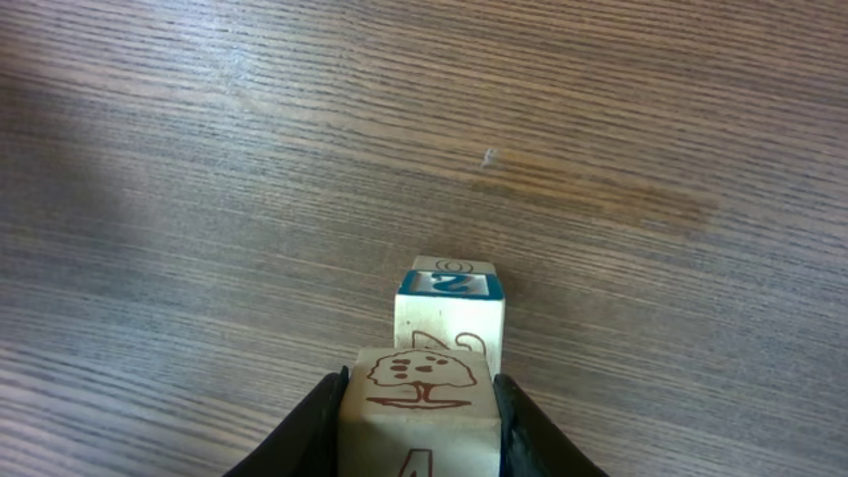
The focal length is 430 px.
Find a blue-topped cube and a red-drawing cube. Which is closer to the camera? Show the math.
Blue-topped cube: at (451, 305), depth ≈ 11.4 cm
Red-drawing cube: at (422, 378), depth ≈ 9.1 cm
Compare the depths: 9.1 < 11.4
Answer: red-drawing cube
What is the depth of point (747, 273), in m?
0.165
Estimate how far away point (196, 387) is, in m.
0.196
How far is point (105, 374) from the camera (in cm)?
19.9
